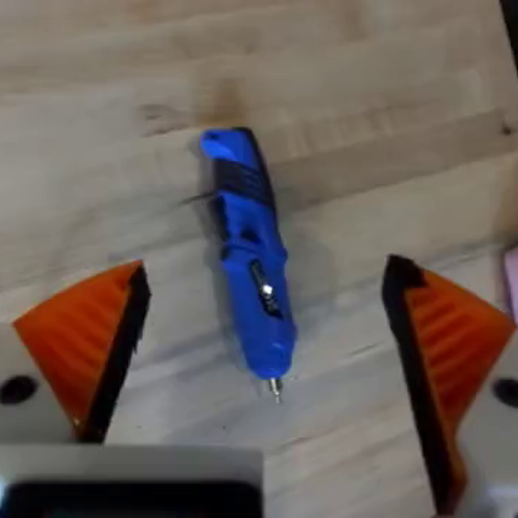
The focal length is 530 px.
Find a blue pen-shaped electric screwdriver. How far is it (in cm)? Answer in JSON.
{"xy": [253, 256], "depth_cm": 41.2}
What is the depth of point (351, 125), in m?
0.488
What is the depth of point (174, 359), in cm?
43.2
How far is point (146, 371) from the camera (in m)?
0.425
